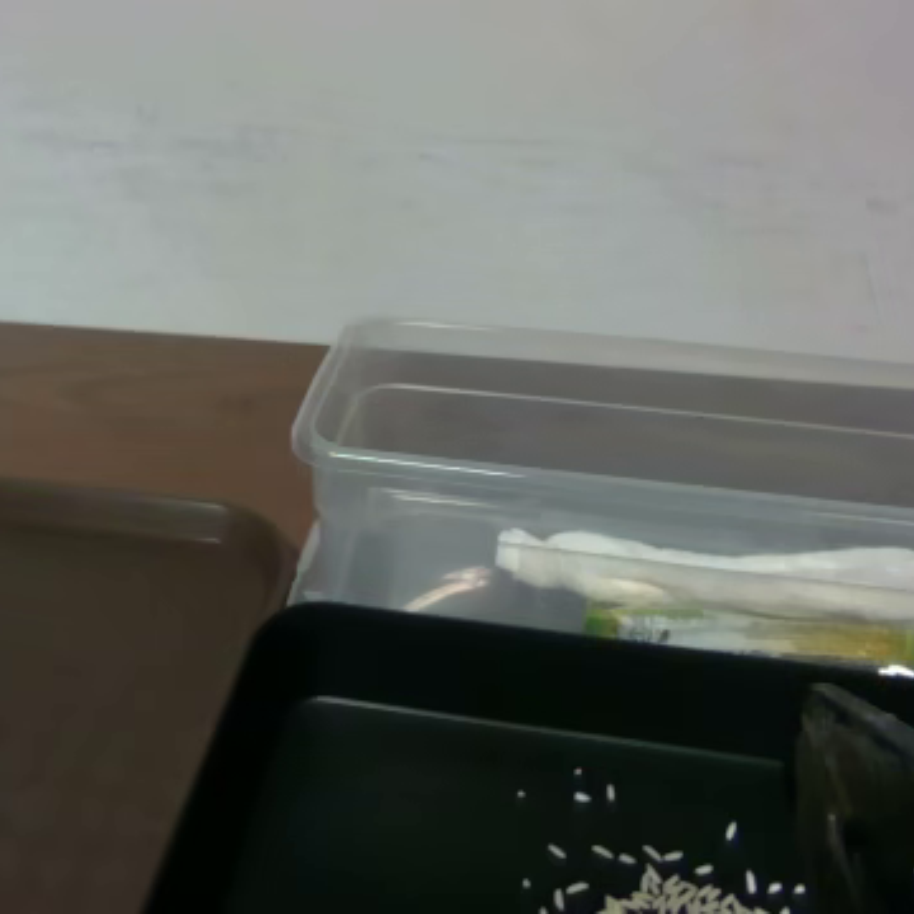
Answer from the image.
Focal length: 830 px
Please estimate the fingertips' distance from the black tray seen at (410, 714).
A: 38.4 cm B: 23.2 cm
Answer:
B
